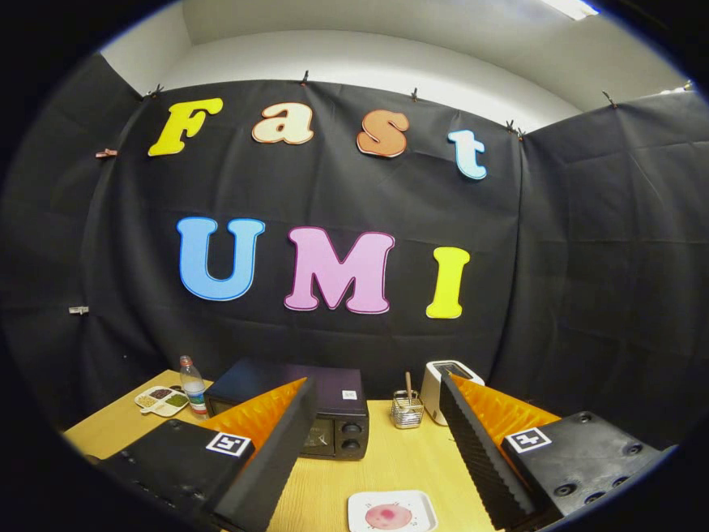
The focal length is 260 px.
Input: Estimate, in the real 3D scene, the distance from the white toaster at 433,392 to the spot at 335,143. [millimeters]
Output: The distance separating the white toaster at 433,392 and the spot at 335,143 is roughly 1007 mm.
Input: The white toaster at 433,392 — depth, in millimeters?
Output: The range from the camera to the white toaster at 433,392 is 703 mm.
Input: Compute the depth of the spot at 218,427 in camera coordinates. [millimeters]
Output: The spot at 218,427 is at a depth of 78 mm.
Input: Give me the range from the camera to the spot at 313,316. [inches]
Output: Along the camera's viewing axis, the spot at 313,316 is 32.5 in out.
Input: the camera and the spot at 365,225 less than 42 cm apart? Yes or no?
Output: no
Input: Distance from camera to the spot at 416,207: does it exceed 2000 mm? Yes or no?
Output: no
